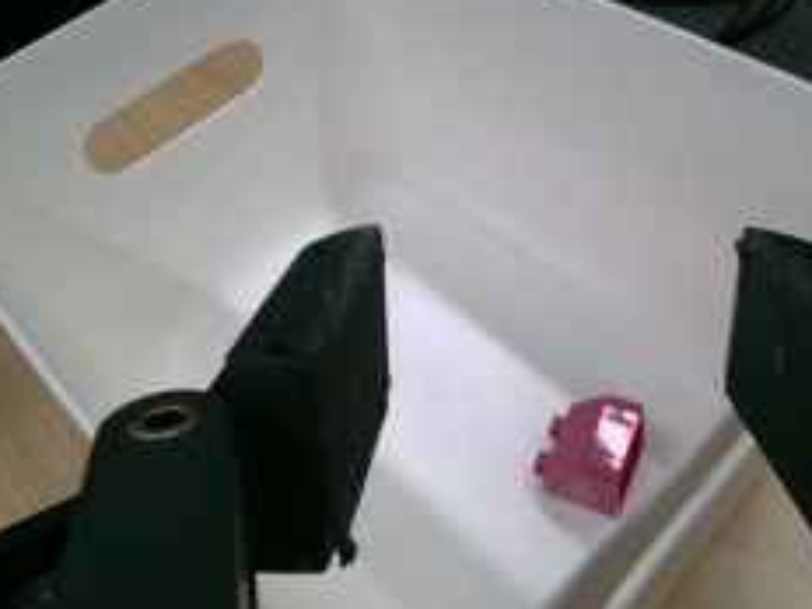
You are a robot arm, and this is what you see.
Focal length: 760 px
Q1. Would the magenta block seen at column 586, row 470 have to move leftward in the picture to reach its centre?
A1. yes

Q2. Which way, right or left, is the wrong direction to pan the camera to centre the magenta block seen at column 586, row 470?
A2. left

